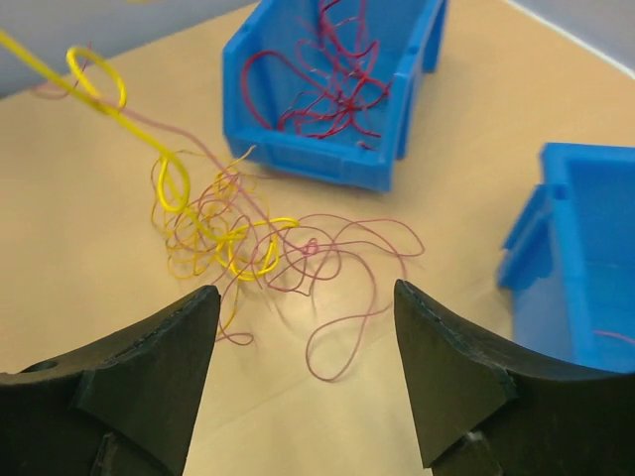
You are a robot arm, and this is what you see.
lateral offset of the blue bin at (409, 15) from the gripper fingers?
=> 10.4 cm to the right
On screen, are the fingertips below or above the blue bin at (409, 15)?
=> below
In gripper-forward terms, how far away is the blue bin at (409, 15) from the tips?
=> around 37.5 cm
